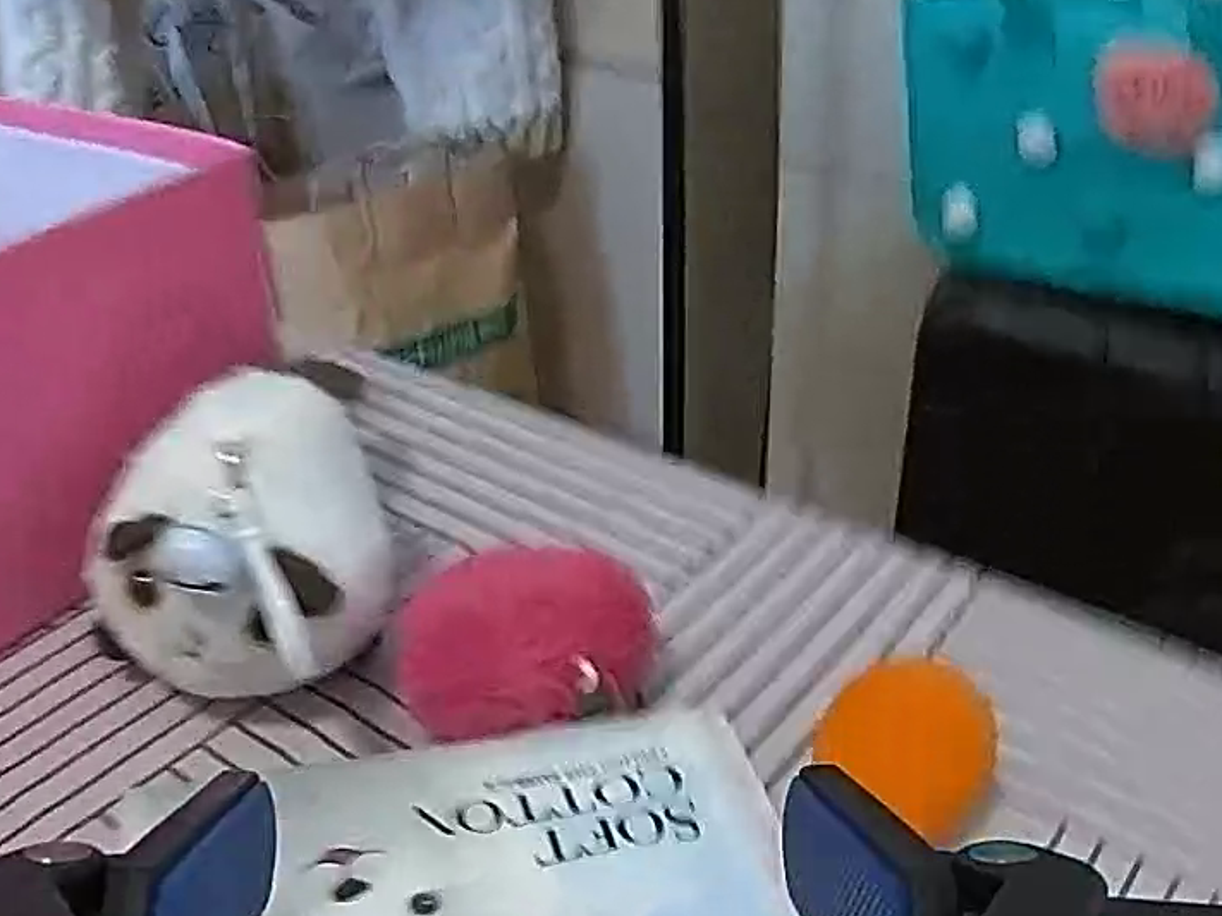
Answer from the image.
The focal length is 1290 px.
- Which way should a wrist camera swing, right or left, to re-center its view from the pink pompom to the white plush animal?
- Left
- Suppose the orange ball and the pink pompom swapped spots. In the image, which side of the orange ball would the pink pompom then be on: left or right?
- Right
- In a horizontally flipped copy of this image, which side of the white plush animal would the orange ball be on, left or right?
- Left
- In a y-up frame laid over the photo, is the y component of the offset vector from the white plush animal toward the orange ball positive or negative?
- Negative
